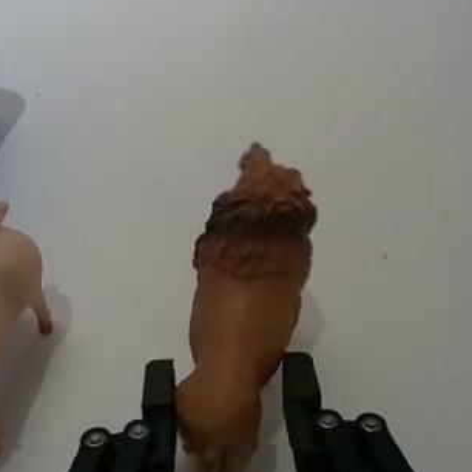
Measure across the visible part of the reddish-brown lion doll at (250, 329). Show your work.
Actual size: about 2.8 cm
Opposite edges: (191, 316), (291, 338)
Size in pixels = sqrt((291 - 191)^2 + (338 - 316)^2) = 102 px
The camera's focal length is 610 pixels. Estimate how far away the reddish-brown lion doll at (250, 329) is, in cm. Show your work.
Distance from the camera = focal length * actual size / size in pixels = 610 * 2.8 / 102 = 16.7 cm
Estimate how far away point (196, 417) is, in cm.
15.7
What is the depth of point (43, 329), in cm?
21.1
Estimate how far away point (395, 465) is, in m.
0.137
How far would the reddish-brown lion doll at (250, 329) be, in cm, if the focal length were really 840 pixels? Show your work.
Distance from the camera = focal length * actual size / size in pixels = 840 * 2.8 / 102 = 23.1 cm
